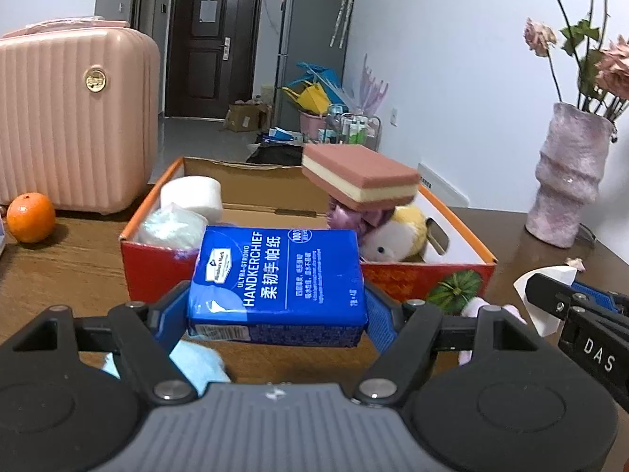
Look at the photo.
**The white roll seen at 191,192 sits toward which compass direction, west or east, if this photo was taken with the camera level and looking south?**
east

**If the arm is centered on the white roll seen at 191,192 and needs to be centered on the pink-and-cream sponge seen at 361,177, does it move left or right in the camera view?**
right

